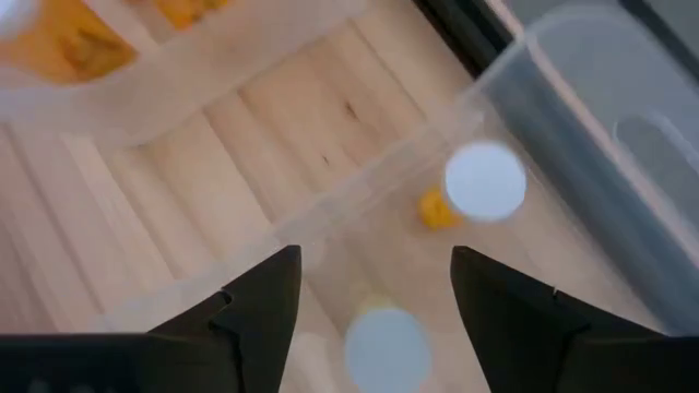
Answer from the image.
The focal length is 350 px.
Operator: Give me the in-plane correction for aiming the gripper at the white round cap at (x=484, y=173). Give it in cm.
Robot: 3.2 centimeters right, 2.4 centimeters up
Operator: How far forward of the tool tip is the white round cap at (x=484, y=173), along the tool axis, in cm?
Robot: approx. 1.1 centimeters
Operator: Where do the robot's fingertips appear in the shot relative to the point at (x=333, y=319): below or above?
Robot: above
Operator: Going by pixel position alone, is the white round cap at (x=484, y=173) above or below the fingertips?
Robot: above
